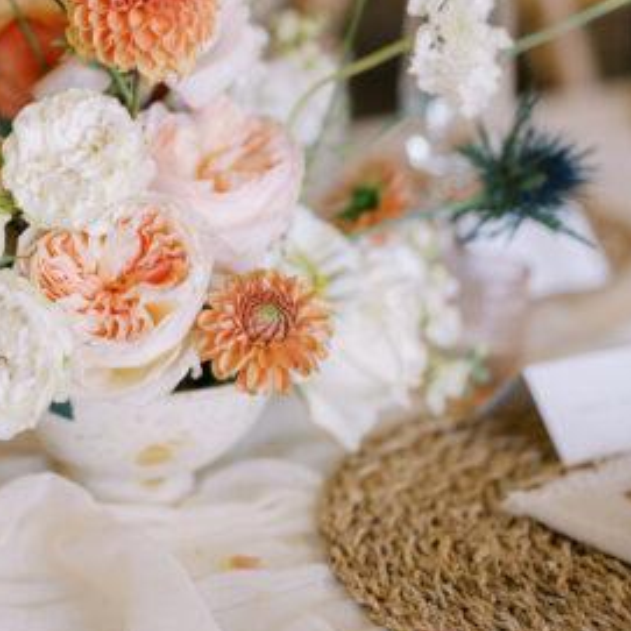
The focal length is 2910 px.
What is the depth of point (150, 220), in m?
1.14
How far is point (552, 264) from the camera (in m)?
1.52
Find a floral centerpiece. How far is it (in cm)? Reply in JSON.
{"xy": [91, 117], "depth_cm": 112.7}
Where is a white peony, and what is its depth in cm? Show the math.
Position in the image: (378, 336)
Opposite edges: (336, 438), (420, 234)
Apparent span = √((420 − 336)² + (438 − 234)²) = 221 px
Physical span ≈ 9.5 cm
Depth = focal length × physical span / apparent span = 2910 × 9.5 / 221 = 125.1 cm
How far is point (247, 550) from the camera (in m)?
1.21
